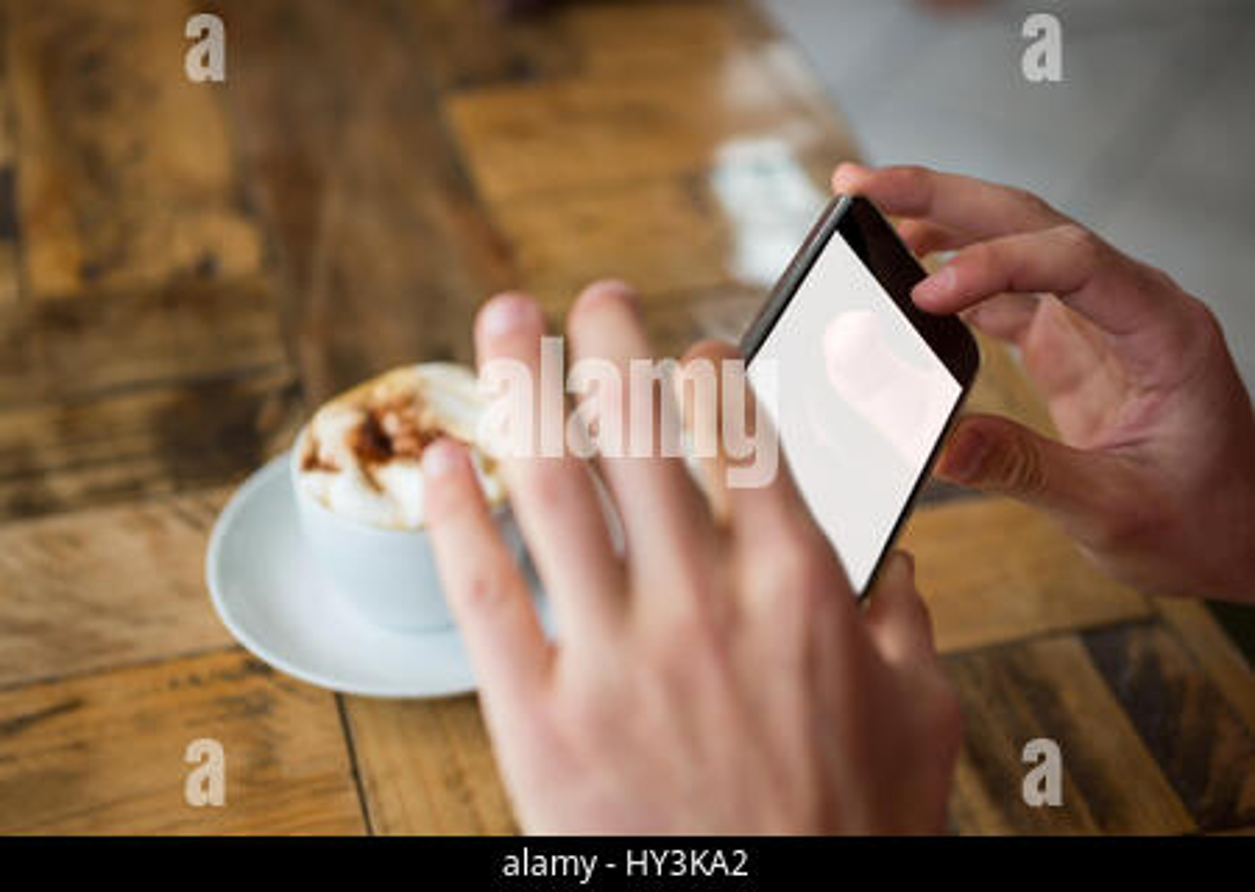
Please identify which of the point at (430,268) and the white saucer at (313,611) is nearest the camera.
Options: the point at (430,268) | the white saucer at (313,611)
the white saucer at (313,611)
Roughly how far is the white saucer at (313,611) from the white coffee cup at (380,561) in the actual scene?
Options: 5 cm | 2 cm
5 cm
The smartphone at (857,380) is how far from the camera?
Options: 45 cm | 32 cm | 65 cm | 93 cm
65 cm
